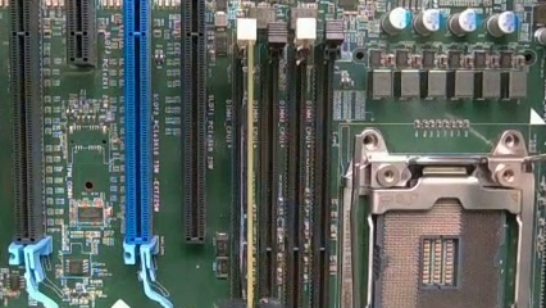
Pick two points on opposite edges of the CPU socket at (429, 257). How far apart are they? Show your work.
Actual size ≈ 7.7 cm
Edges: (341, 257), (532, 257)
Size in pixels = 532 - 341 = 191 px
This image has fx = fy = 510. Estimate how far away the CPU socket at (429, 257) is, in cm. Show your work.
Distance from the camera = focal length · actual size / size in pixels = 510 · 7.7 / 191 = 20.6 cm
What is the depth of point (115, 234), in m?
0.195
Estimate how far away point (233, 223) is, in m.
0.195
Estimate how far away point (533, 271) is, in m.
0.201
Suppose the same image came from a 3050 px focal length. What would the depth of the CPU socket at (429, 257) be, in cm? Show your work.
Distance from the camera = focal length · actual size / size in pixels = 3050 · 7.7 / 191 = 123.0 cm
